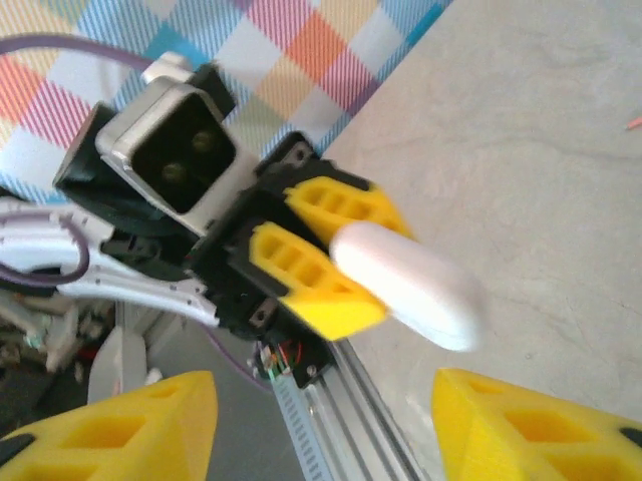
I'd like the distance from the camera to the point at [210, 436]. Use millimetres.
91 millimetres
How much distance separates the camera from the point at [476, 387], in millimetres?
80 millimetres
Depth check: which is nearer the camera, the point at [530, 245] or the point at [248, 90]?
the point at [530, 245]
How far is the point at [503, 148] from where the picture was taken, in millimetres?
498 millimetres
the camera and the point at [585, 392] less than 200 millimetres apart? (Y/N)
N
